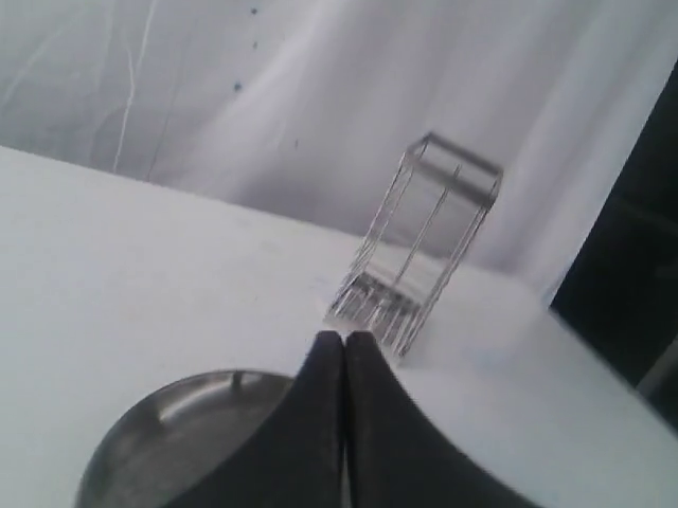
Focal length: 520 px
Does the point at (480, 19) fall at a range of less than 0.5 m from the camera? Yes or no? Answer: no
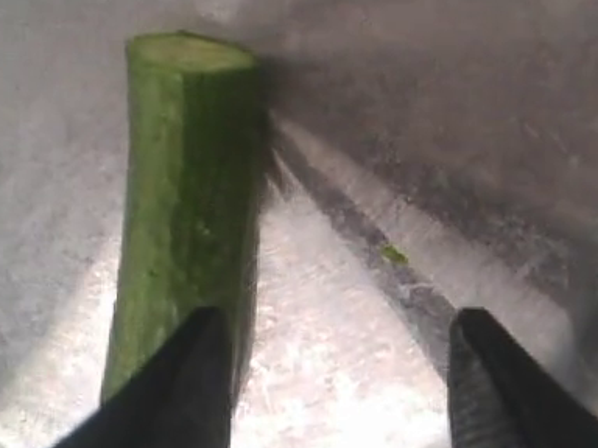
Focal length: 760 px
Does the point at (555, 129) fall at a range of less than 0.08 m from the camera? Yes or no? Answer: no
